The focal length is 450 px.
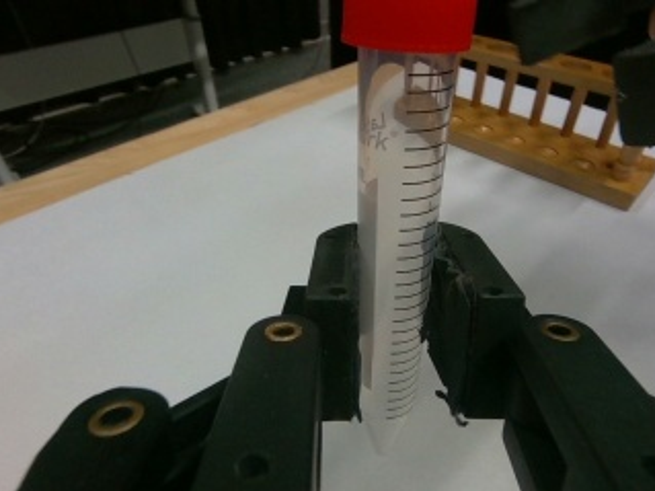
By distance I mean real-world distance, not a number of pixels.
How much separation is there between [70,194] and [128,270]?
156mm

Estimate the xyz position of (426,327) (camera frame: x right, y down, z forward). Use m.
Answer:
(0.022, 0.018, 0.096)

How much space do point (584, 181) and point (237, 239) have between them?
0.263 meters

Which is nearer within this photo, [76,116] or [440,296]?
[440,296]

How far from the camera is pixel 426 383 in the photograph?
22.0 cm

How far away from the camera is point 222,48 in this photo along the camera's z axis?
221.8 centimetres

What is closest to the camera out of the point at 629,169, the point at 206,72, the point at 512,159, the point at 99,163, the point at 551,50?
the point at 551,50

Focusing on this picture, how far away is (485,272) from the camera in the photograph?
0.078 metres

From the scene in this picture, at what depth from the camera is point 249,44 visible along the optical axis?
90.51 inches

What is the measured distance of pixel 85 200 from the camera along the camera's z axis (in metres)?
0.354

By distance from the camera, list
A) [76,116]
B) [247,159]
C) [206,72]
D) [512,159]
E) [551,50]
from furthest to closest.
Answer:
[76,116] → [206,72] → [247,159] → [512,159] → [551,50]

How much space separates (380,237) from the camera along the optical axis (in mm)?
80

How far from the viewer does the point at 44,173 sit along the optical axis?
0.426 m

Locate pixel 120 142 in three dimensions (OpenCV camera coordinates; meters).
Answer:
(-0.792, -0.394, 1.755)

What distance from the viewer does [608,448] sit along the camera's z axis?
1.69 inches

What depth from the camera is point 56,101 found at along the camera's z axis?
6.147 feet

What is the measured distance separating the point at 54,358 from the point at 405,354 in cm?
22.0

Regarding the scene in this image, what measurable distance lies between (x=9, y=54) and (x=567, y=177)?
1613 mm

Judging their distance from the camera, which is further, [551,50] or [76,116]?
[76,116]

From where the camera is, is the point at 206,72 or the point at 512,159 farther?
the point at 206,72

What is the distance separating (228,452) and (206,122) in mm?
493

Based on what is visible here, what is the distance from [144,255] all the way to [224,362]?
0.358 ft

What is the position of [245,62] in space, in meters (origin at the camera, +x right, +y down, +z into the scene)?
(-0.422, -0.948, 2.339)
